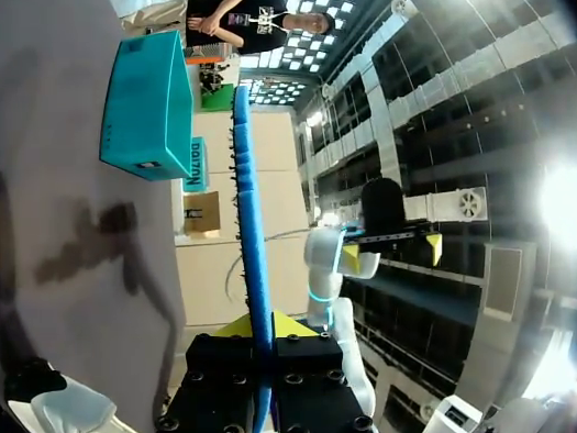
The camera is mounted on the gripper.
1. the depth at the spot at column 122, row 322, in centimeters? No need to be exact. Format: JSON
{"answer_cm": 35}
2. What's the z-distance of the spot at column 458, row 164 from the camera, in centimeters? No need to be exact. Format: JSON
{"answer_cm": 388}
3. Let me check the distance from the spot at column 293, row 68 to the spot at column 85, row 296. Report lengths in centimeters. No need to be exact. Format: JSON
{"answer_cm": 893}
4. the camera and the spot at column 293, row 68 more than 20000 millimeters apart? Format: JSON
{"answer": false}
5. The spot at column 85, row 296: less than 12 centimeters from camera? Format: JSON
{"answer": false}
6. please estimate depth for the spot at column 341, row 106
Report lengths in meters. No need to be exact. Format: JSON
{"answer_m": 7.05}
